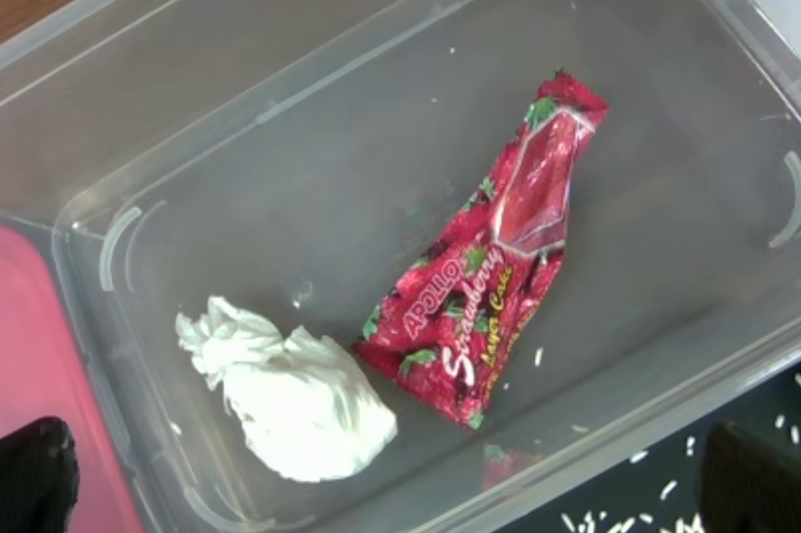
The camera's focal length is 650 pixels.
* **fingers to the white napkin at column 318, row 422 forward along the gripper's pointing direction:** 9 centimetres
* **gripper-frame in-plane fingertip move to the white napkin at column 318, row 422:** Left 2 centimetres, then down 8 centimetres
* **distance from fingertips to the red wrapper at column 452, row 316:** 15 centimetres
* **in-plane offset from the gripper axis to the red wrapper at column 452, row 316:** Right 2 centimetres, then down 6 centimetres
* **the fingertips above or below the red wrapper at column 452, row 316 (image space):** Below
